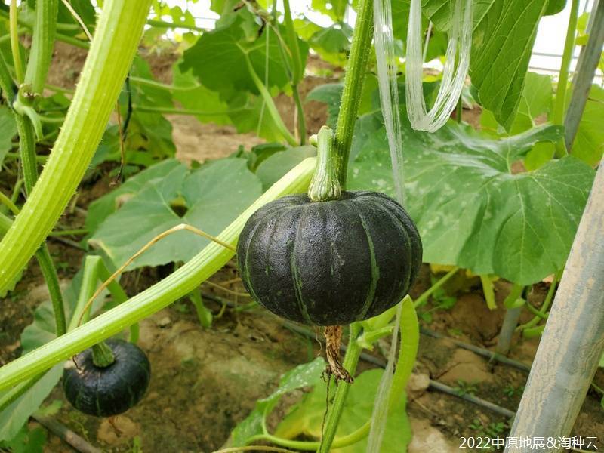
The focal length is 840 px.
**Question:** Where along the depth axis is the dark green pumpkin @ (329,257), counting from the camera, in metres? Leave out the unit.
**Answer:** 0.67

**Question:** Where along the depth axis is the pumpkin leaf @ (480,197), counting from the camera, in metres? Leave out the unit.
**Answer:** 0.98

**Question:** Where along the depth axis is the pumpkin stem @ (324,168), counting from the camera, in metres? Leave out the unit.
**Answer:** 0.68

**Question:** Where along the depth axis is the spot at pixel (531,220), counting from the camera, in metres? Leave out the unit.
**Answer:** 0.97

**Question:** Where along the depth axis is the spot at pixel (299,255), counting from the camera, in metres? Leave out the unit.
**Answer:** 0.68

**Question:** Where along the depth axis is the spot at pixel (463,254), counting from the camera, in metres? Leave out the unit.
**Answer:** 0.97

